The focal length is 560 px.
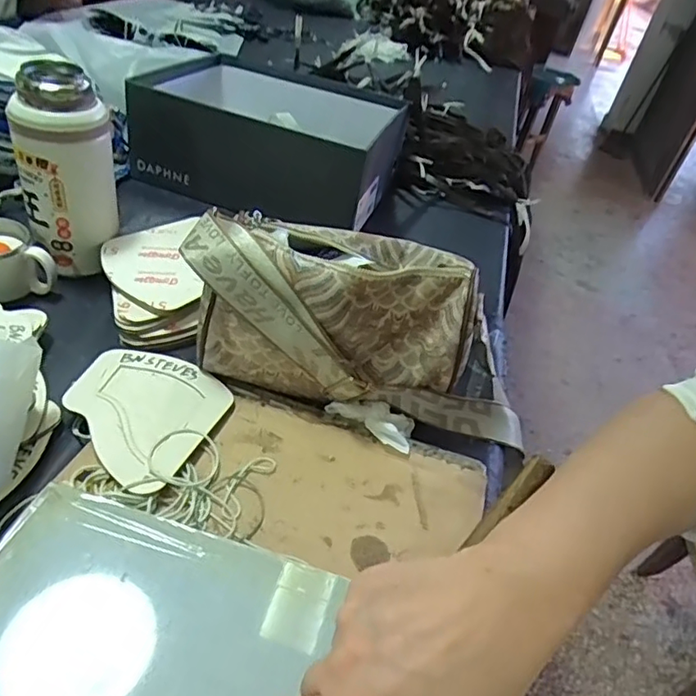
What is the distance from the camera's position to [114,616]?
0.987ft

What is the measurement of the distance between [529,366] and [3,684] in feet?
5.524

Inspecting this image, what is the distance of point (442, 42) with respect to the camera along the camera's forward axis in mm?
1639

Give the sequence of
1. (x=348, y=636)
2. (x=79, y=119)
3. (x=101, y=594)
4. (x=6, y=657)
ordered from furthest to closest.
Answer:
1. (x=79, y=119)
2. (x=101, y=594)
3. (x=6, y=657)
4. (x=348, y=636)

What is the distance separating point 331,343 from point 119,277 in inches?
9.12

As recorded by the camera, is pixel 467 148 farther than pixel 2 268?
Yes

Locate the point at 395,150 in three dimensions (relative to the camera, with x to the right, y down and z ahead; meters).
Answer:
(0.066, -0.279, 0.796)

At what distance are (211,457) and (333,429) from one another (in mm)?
98

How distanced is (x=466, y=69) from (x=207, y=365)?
1.597 m

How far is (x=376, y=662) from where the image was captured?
223 mm

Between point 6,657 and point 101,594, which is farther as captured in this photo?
point 101,594

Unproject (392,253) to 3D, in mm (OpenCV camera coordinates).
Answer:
(39, -83, 494)

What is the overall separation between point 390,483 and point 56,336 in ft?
1.078

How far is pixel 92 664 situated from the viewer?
0.925 ft

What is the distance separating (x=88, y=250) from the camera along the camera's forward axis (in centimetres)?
55.3

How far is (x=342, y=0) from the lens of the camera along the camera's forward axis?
184.8cm

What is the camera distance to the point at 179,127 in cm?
66.5

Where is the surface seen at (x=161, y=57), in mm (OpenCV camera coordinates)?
(-267, -416, 809)

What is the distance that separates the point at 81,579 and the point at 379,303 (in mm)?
265

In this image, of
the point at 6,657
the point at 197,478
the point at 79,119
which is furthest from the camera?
the point at 79,119

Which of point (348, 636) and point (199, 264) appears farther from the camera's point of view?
point (199, 264)

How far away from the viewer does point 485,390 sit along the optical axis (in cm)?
51.1

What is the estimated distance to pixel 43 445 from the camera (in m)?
0.411
